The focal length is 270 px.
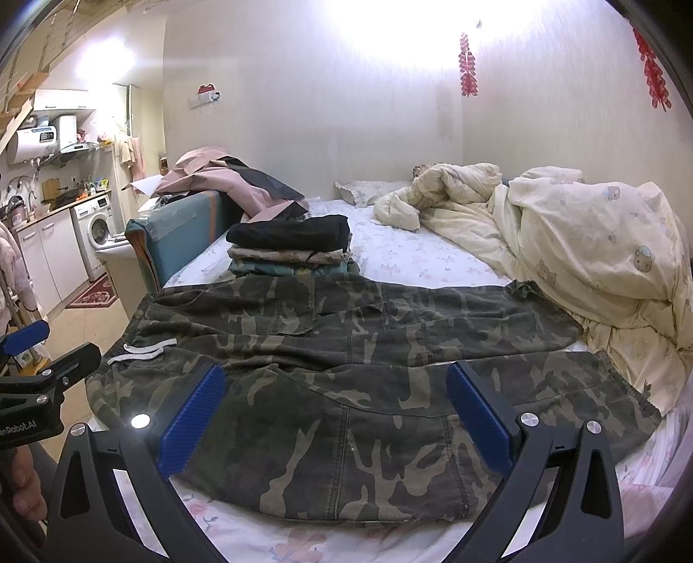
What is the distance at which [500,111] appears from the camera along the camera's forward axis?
42.08 inches

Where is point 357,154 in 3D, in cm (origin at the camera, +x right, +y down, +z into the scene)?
(13.7, -87.9, 159.6)

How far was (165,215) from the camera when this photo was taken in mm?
597

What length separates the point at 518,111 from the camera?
3.027 feet

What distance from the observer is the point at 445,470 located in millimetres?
230

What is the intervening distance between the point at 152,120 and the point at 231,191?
9.695 ft

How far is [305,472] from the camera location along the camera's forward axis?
240 millimetres

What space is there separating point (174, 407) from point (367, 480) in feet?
0.803

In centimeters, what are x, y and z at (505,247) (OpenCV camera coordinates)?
(50.1, -12.2, 67.1)

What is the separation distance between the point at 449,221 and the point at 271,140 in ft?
4.058

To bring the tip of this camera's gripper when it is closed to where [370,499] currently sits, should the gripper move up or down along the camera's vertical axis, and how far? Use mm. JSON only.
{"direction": "down", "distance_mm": 179}

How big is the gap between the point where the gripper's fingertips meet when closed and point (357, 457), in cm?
20.1

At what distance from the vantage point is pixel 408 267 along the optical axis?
0.695 meters

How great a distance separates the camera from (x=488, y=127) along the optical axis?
123.2cm

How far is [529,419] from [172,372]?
44.1cm

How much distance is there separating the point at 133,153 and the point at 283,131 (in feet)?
6.988

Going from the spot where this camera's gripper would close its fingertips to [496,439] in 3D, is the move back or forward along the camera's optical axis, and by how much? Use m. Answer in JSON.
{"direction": "back", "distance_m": 0.066}

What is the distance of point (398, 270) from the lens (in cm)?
68.5

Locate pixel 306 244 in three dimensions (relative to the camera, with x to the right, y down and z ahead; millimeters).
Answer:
(-65, -98, 579)

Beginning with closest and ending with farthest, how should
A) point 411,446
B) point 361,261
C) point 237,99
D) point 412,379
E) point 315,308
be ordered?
1. point 411,446
2. point 412,379
3. point 315,308
4. point 361,261
5. point 237,99

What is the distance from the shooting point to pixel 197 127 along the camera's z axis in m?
1.369

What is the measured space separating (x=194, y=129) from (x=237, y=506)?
1947mm

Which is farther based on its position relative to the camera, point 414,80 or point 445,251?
point 414,80

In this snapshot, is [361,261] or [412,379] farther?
[361,261]

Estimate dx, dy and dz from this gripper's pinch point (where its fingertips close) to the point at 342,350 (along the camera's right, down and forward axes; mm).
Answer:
(8, 63, 296)

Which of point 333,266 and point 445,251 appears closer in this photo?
point 333,266

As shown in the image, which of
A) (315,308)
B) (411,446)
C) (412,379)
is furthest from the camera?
(315,308)
